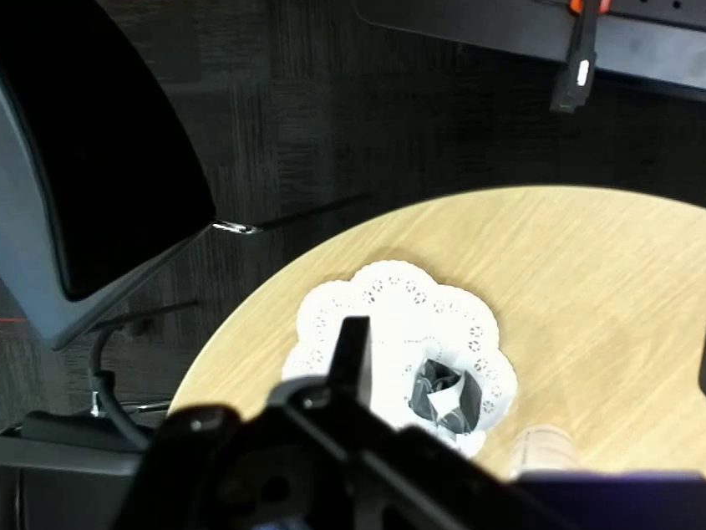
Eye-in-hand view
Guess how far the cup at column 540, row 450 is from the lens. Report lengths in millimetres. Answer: 546 millimetres.
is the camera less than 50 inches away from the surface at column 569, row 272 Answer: Yes.
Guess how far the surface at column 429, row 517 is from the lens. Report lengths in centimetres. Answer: 8.0 centimetres.
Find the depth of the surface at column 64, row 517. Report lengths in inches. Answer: 44.5 inches.
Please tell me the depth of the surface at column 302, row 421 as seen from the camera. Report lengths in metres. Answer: 0.111 metres.
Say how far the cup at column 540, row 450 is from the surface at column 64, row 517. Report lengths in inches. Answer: 36.5 inches.
